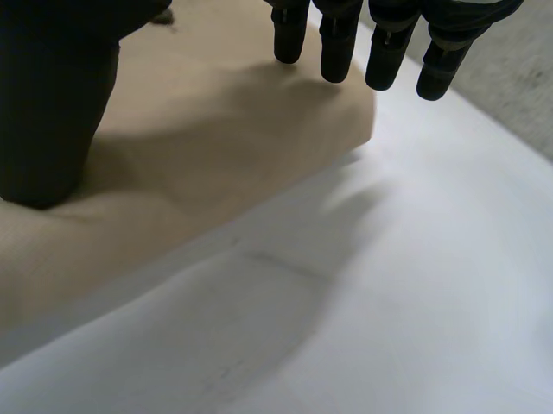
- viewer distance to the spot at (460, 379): 15.1 centimetres
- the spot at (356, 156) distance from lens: 25.1 centimetres
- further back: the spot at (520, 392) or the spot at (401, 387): the spot at (520, 392)
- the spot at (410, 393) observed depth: 13.7 centimetres
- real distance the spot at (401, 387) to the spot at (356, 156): 15.8 centimetres
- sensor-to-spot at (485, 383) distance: 15.5 centimetres
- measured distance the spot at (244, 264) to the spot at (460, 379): 11.0 centimetres
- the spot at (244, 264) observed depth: 14.8 centimetres
